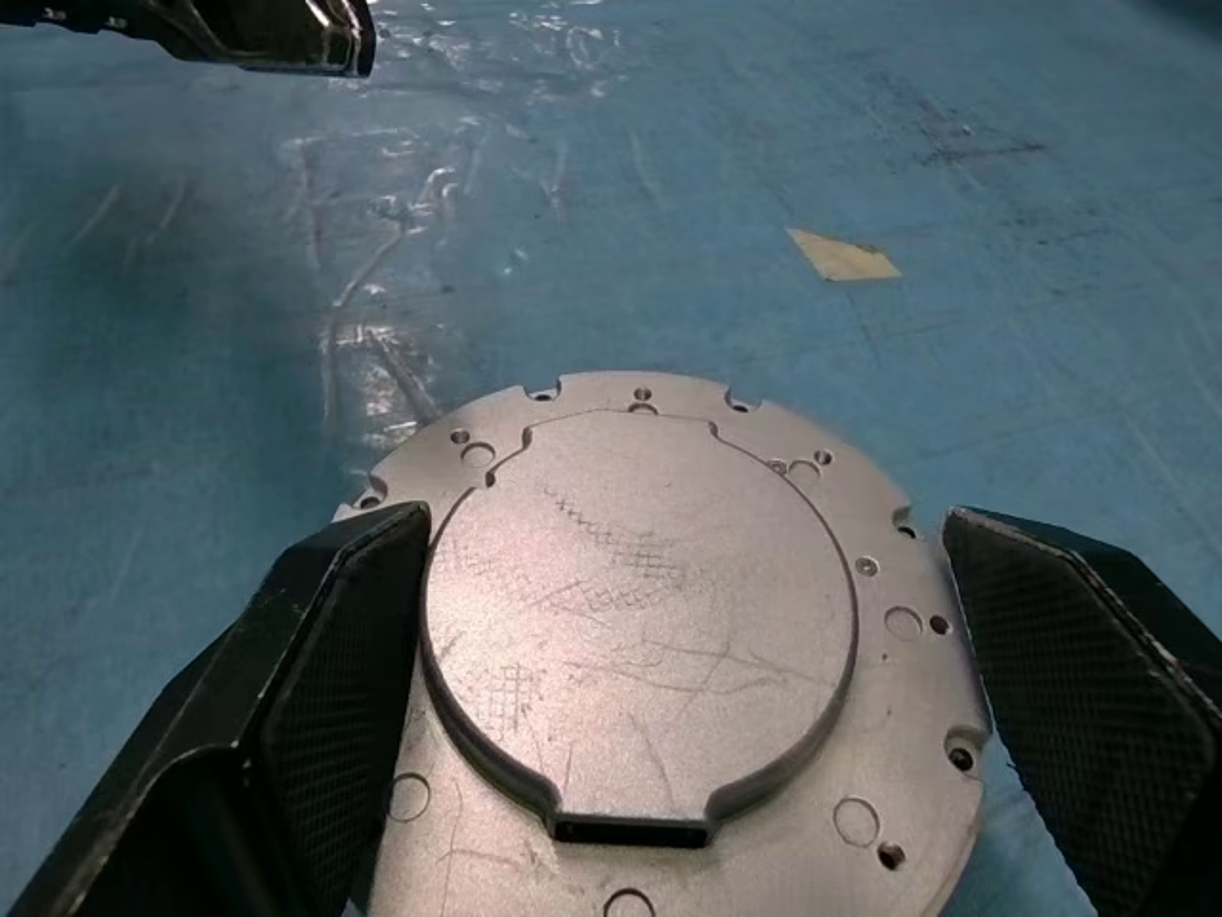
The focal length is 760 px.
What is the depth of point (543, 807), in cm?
7.5
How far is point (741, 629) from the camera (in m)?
0.086
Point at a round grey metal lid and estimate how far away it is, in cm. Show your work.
Pixel: (694, 639)
Opposite edges: (422, 643), (965, 643)
Size in the image = 965 - 422 = 543 px
Real size ≈ 6.4 cm
Depth = focal length × real size / size in the image = 760 × 6.4 / 543 = 9.0 cm
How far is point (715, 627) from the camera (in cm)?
8.6
